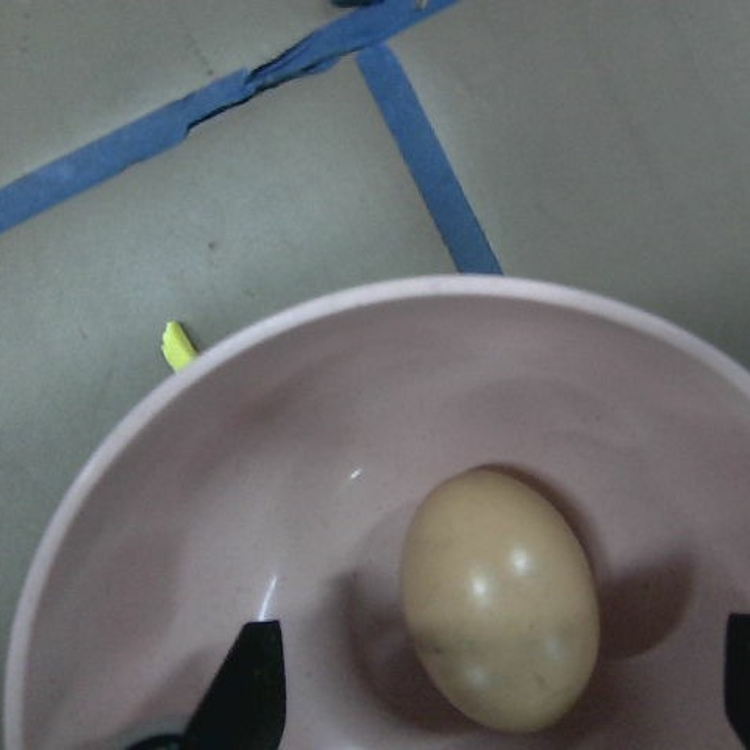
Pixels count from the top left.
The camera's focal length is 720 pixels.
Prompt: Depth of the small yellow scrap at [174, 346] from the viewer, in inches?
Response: 7.2

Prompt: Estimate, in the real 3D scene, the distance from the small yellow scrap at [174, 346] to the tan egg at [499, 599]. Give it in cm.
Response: 10.1

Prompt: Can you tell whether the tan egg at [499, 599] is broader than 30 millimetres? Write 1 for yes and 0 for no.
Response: 1

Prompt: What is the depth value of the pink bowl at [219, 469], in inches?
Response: 6.1

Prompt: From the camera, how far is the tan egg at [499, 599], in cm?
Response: 15.4

